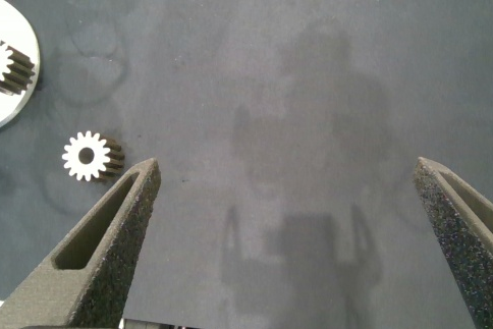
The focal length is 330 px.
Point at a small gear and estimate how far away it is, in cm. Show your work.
Pixel: (94, 157)
Endpoints: (93, 134), (93, 178)
Size in pixels = 178 − 134 = 44 px
Real size ≈ 3.6 cm
Distance from the camera = focal length × real size / size in pixels = 330 × 3.6 / 44 = 27.0 cm
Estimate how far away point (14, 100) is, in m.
0.305
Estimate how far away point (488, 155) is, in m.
0.266
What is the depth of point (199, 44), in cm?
29.8
